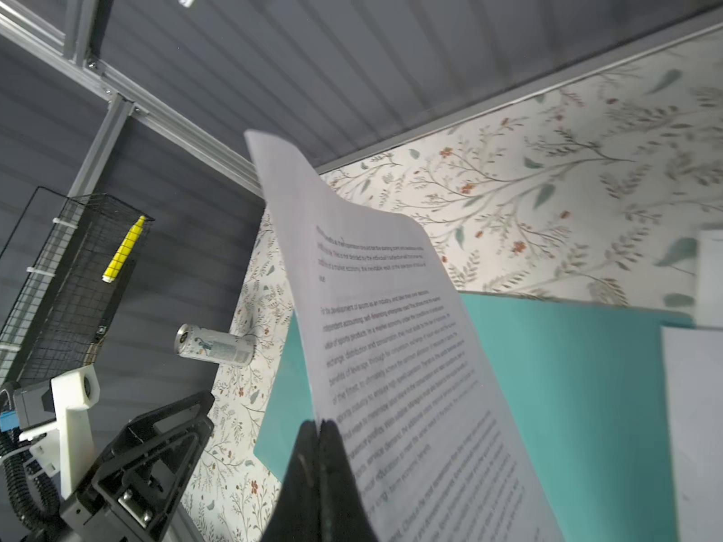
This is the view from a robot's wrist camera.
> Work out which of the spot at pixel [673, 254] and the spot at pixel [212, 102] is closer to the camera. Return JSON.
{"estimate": "spot at pixel [673, 254]"}
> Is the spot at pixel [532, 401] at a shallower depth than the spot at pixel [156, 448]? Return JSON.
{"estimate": false}
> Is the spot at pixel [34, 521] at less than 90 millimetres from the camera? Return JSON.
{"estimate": false}
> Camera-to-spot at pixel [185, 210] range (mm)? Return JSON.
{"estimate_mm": 674}
